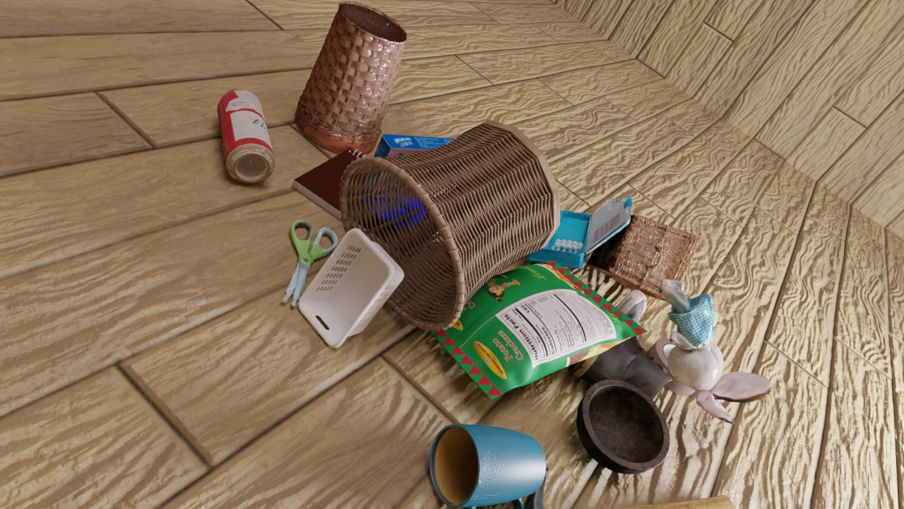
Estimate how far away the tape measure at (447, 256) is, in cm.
98.2
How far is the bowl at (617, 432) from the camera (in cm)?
82.9
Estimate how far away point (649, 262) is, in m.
1.046
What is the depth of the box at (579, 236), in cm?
111.8
